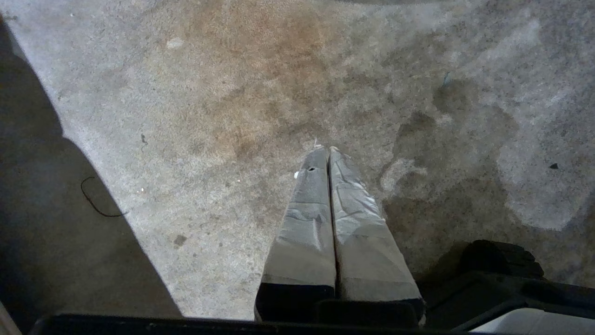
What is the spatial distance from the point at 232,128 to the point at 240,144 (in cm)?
3.1

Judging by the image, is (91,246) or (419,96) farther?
(91,246)

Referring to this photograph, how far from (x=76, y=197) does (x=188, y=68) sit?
1.037 feet

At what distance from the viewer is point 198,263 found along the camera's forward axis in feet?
1.806

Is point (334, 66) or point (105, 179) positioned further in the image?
point (105, 179)

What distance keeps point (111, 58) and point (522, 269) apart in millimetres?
725

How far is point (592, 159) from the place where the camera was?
518 millimetres

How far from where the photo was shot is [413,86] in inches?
19.90

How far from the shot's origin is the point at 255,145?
0.522 meters

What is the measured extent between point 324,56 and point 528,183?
1.384 ft

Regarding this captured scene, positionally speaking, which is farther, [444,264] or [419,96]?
[444,264]

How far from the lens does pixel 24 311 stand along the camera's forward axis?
22.92 inches

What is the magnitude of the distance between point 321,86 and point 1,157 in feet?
1.931

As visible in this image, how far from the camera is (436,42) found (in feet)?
1.627

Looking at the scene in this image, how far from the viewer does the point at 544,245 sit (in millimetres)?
540

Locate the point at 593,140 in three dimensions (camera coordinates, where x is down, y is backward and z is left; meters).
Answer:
(-0.054, -0.514, -0.510)

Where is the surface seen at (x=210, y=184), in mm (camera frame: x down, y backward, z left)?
(22, -531, 154)

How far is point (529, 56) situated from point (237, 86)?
492 mm

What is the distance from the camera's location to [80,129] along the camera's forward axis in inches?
20.66

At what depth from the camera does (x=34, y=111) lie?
52.4 cm

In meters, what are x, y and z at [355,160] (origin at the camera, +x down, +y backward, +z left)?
(-0.019, -0.524, -0.100)
